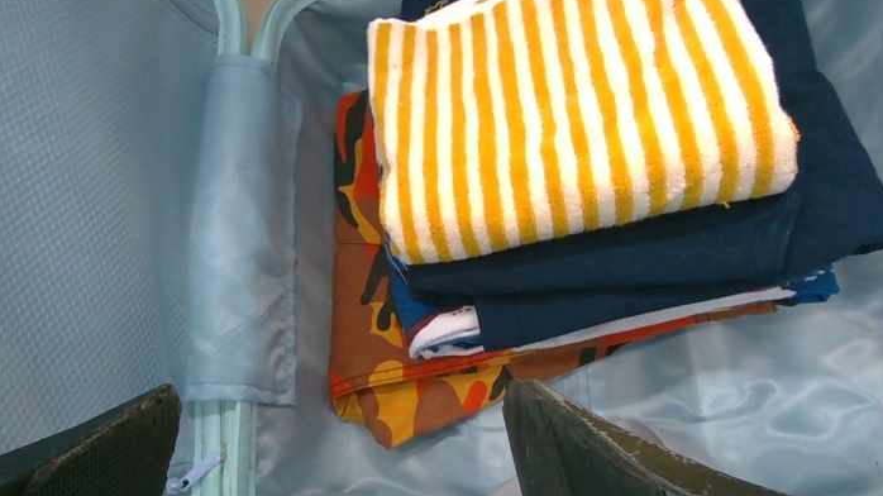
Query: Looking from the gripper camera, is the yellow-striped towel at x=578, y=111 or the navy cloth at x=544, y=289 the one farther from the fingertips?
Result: yellow-striped towel
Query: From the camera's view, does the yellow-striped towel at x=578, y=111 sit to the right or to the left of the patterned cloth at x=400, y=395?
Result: right
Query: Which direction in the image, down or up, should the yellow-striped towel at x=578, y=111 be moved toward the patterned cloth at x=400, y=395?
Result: down
